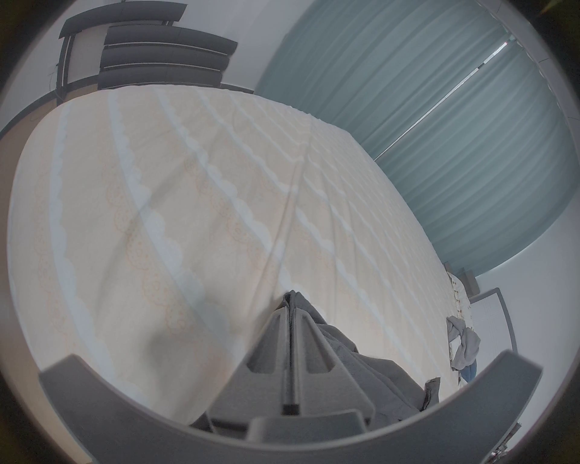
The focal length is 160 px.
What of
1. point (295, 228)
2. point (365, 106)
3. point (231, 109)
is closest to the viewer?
point (295, 228)

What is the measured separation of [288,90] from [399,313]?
2079mm

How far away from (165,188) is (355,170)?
51.9 cm

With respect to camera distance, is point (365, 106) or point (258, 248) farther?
point (365, 106)

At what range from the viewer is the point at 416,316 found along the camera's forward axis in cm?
25.9

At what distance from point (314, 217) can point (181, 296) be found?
175mm

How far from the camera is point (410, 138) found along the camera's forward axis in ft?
3.203

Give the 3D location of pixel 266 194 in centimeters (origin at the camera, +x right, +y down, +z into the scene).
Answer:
(-2.6, -4.4, 18.1)

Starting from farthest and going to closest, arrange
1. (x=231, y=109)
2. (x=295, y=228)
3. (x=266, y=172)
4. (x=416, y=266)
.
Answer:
(x=416, y=266), (x=231, y=109), (x=266, y=172), (x=295, y=228)

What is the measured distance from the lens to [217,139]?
7.18 inches

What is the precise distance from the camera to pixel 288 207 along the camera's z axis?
0.622ft

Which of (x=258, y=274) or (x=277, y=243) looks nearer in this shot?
(x=258, y=274)

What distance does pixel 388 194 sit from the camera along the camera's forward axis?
613 mm

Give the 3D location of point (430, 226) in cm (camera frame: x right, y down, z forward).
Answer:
(136.1, -5.2, 118.4)

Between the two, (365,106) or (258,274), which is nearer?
(258,274)

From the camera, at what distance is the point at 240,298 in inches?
4.32

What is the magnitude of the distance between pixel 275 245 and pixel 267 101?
447mm

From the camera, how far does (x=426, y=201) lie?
111.5 cm

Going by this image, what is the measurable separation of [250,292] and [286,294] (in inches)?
1.27

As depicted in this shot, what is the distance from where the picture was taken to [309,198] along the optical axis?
8.95 inches

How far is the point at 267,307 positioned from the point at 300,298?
0.031 meters

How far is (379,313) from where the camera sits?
0.630 feet

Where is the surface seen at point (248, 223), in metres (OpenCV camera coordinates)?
(-0.038, -0.008, 0.147)
